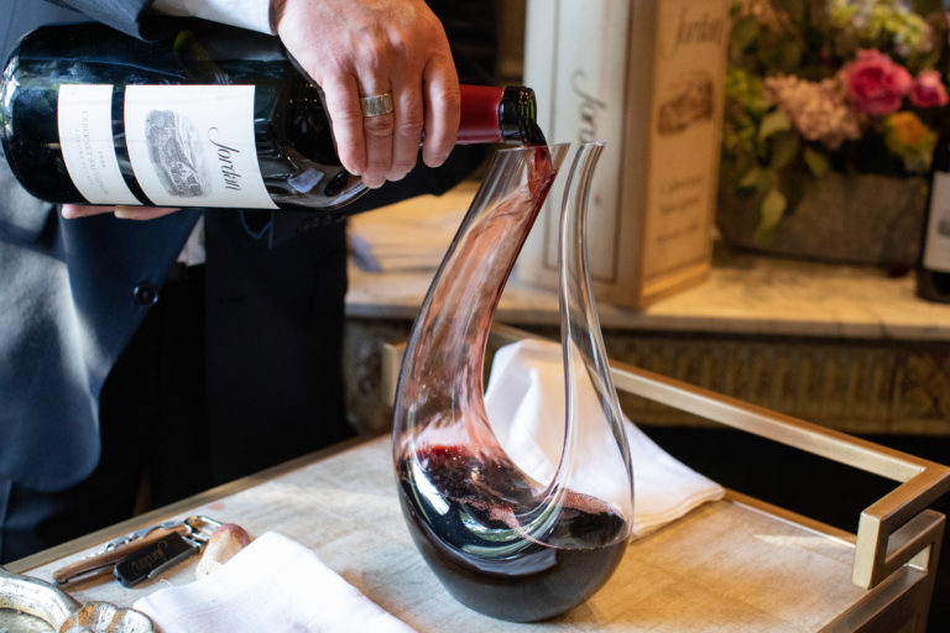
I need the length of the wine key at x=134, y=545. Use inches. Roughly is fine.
5 in
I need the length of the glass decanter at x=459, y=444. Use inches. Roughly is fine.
12 in
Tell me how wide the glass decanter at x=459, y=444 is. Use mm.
149 mm
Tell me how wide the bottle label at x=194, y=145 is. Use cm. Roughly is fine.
10 cm
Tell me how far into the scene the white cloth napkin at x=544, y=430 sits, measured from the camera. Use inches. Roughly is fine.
46 in
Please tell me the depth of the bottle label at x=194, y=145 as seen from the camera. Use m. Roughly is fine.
1.01 m
